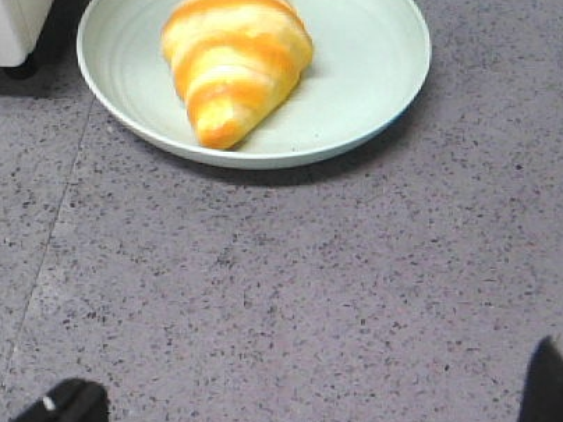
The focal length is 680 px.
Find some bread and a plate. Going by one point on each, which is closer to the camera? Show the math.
Bread: at (237, 46), depth ≈ 35.7 cm
Plate: at (367, 28), depth ≈ 42.3 cm
Comparison: 35.7 < 42.3
Closer: bread
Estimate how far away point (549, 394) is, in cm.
10.1
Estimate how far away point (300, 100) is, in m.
0.390
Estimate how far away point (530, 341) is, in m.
0.306
